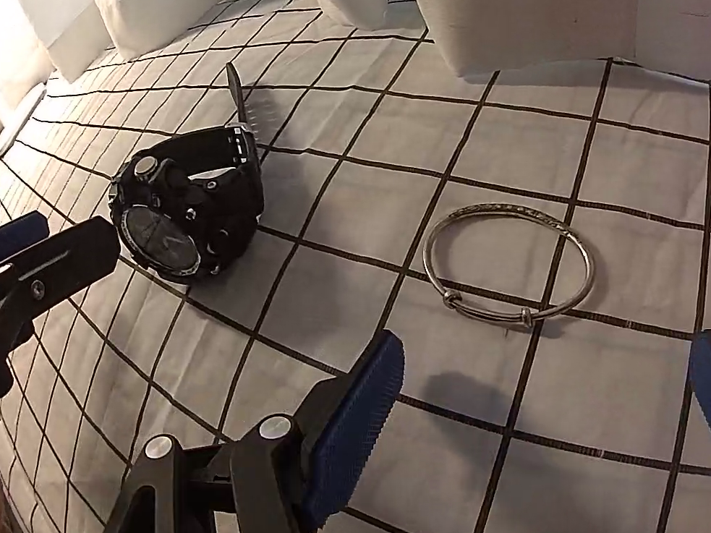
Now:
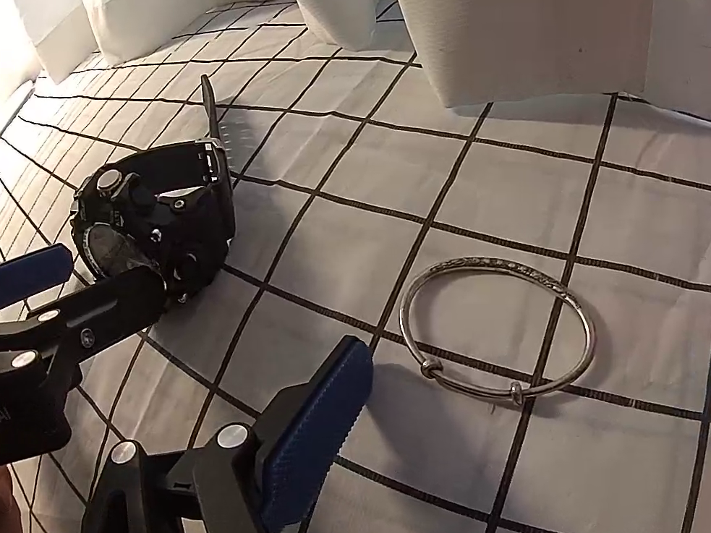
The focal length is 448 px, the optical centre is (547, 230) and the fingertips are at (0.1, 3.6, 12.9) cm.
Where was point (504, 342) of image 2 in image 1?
[516, 274]
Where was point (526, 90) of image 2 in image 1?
[529, 59]
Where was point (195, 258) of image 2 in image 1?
[227, 233]
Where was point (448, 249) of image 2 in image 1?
[464, 198]
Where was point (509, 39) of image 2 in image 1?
[511, 13]
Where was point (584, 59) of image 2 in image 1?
[580, 29]
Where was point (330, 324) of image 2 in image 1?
[360, 269]
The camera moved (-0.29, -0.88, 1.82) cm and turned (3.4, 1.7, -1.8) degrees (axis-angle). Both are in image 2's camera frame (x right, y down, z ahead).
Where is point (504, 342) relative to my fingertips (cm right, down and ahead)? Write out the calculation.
Same point in image 1: (516, 274)
Lens distortion: too large to triangulate
Estimated depth ≈ 11.8 cm
Right of the camera = (x − centre x) × depth / focal length = (504 − 547) × 11.8 / 448 = -1.1 cm
Down from the camera = (y − centre y) × depth / focal length = (342 − 230) × 11.8 / 448 = 3.0 cm
From the fingertips = (right, down, depth) − fingertips = (-1.1, 3.0, 11.8) − (0.1, 3.6, 12.9) = (-1.2, -0.6, -1.1) cm
Between the fingers? yes
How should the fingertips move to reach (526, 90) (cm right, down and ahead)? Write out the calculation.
Same point in image 1: (529, 59)
Lens distortion: small
With the camera's turn undone = (529, 59) rotated by (-3.4, -1.7, 1.8) degrees = (521, 88)
Parallax in x = 521 − 526 = -5 px, too small to triangulate
Estimated depth ≈ 16.2 cm
Right of the camera = (x − centre x) × depth / focal length = (526 − 547) × 16.2 / 448 = -0.8 cm
Down from the camera = (y − centre y) × depth / focal length = (90 − 230) × 16.2 / 448 = -5.1 cm
From the fingertips = (right, down, depth) − fingertips = (-0.8, -5.1, 16.2) − (0.1, 3.6, 12.9) = (-0.9, -8.7, 3.3) cm
Between the fingers? no
